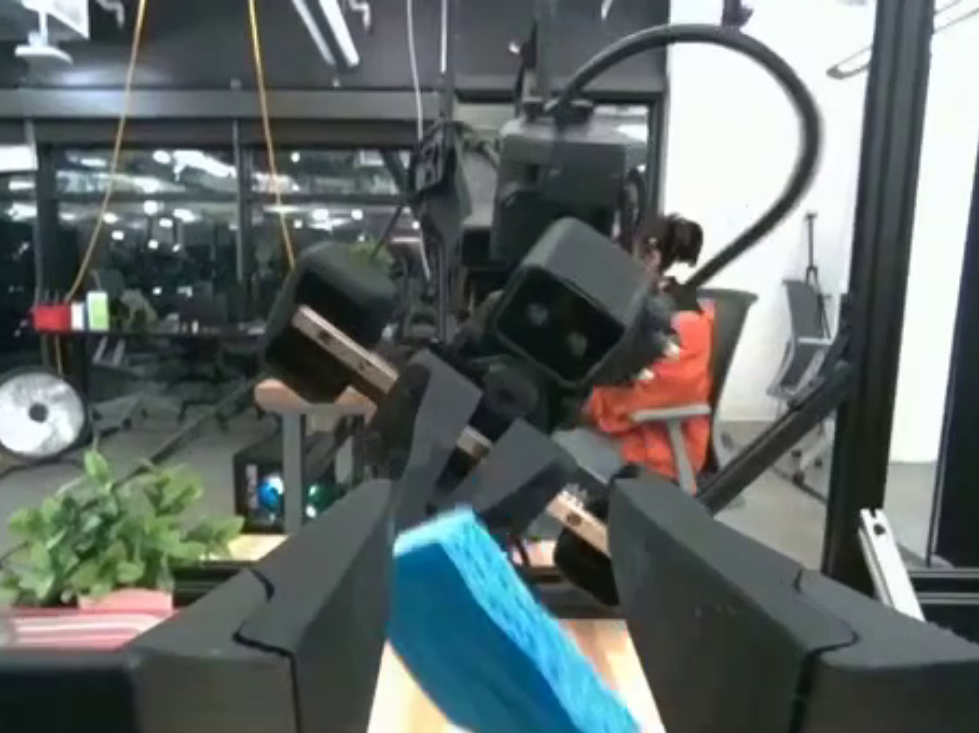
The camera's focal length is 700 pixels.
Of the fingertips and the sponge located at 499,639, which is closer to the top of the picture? The fingertips.
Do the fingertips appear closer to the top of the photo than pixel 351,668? Yep.
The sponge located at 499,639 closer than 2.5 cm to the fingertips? Nope.
